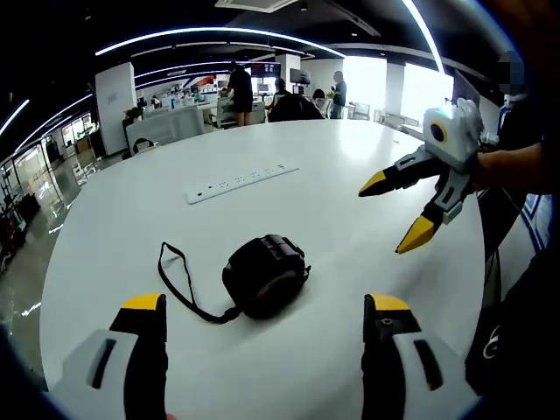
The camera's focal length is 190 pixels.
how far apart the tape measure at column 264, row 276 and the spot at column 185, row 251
approx. 17.0 cm
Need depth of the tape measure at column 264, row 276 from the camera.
approx. 15.5 cm
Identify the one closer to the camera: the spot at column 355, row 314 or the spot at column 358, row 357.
the spot at column 358, row 357
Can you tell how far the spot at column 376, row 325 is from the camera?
approx. 6.7 cm
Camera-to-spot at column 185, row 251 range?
approx. 26.4 cm
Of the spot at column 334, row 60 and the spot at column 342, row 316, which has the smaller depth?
the spot at column 342, row 316
